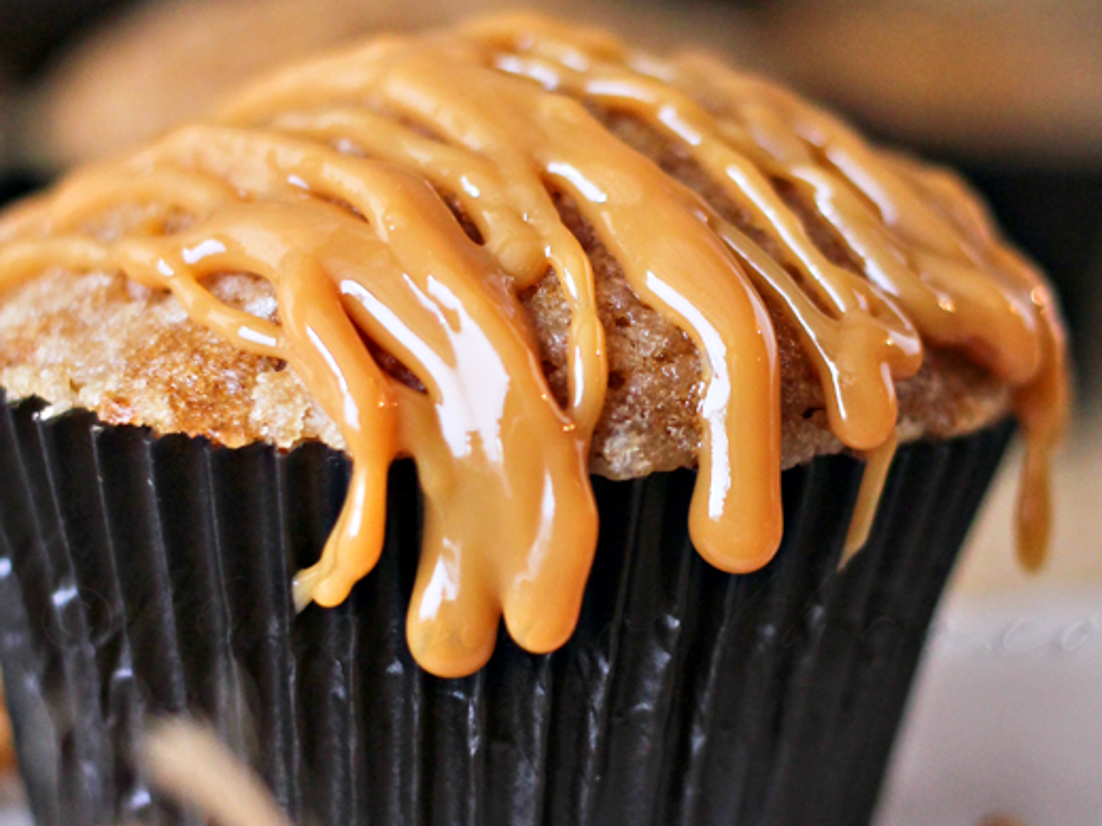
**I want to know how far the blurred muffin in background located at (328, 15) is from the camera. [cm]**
Approx. 28.8 cm.

